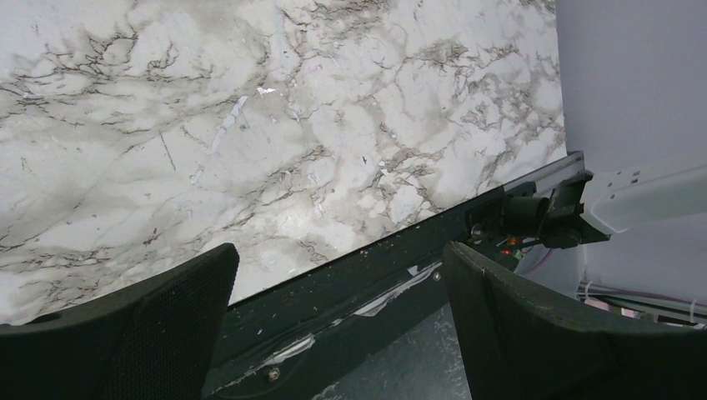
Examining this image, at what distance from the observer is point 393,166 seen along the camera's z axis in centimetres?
42.8

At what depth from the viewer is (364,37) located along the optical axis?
15.48 inches

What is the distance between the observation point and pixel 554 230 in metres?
0.489

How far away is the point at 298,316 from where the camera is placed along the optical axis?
1.170 feet

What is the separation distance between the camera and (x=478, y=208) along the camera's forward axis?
530mm

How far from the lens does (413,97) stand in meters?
0.443

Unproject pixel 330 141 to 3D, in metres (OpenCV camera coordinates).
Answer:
(-0.027, -0.065, 0.371)

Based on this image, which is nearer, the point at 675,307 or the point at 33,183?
the point at 33,183

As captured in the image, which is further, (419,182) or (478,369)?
(419,182)

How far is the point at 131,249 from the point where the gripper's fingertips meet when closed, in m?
0.199

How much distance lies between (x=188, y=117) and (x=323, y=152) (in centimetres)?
12.9

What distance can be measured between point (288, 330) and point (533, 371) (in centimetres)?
30.5

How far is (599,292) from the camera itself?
2.487 feet

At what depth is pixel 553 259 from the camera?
0.688 m

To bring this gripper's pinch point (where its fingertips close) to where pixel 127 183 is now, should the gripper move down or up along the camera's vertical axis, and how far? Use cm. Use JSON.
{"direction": "up", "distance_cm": 3.4}

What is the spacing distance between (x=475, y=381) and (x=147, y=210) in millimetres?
256

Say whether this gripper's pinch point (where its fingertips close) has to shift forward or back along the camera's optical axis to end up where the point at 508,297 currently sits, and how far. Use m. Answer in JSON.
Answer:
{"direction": "back", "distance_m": 0.060}

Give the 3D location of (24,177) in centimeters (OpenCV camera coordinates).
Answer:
(-21.2, -1.8, 22.8)

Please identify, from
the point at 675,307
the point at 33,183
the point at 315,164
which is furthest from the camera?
the point at 675,307

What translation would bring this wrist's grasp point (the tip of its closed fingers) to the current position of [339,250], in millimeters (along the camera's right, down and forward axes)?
(-11, 30, 234)

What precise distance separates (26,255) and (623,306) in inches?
36.25

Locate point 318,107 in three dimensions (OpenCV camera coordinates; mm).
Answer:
(-38, -97, 361)

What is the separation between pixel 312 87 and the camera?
0.355m

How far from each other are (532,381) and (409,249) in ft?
1.226

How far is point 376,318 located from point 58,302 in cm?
29.2

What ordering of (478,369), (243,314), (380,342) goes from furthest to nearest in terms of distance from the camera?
1. (380,342)
2. (243,314)
3. (478,369)
